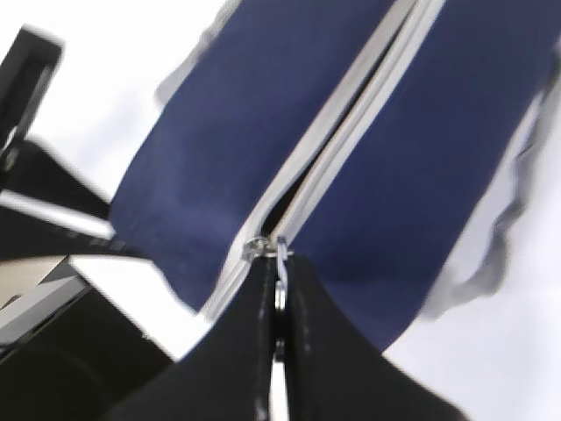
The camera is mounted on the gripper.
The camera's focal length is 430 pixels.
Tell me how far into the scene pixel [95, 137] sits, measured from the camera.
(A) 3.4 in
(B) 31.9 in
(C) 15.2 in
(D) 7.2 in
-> (C)
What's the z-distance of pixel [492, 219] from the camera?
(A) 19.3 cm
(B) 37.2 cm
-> (B)
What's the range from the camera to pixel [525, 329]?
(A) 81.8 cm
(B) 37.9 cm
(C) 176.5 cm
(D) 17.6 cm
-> (B)
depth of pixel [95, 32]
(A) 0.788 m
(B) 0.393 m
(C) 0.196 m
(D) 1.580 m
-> (B)
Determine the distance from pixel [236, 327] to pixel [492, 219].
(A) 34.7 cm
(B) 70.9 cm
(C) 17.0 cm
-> (A)
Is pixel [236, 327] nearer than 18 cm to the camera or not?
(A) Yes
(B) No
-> (A)
